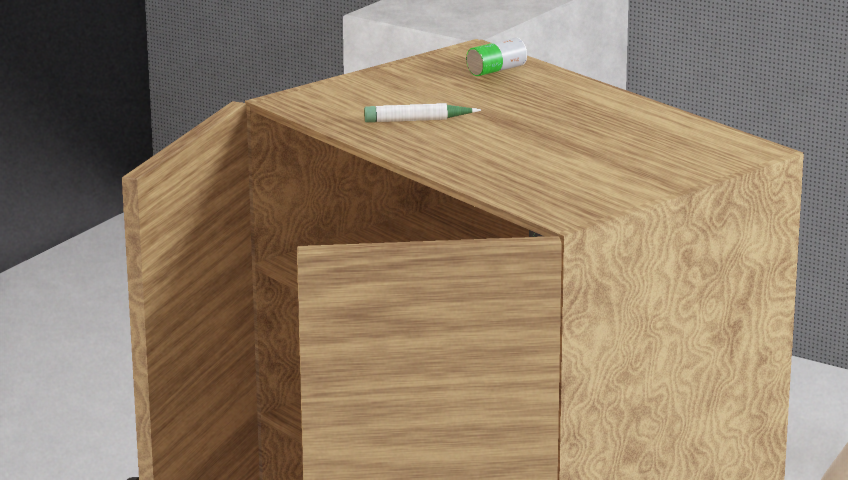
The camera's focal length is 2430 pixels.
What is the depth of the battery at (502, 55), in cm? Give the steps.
Actual size ≈ 5.5 cm
Edge pixels: (467, 63), (525, 50)
Apparent size = √((525 − 467)² + (63 − 50)²) = 59 px
Depth = focal length × actual size / apparent size = 2430 × 5.5 / 59 = 226.5 cm
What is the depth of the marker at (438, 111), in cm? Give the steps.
Actual size ≈ 9.9 cm
Edge pixels: (364, 114), (480, 110)
Apparent size = √((480 − 364)² + (114 − 110)²) = 116 px
Depth = focal length × actual size / apparent size = 2430 × 9.9 / 116 = 207.4 cm
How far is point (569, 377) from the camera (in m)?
1.88
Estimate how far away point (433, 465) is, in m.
1.88
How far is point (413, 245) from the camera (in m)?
1.81
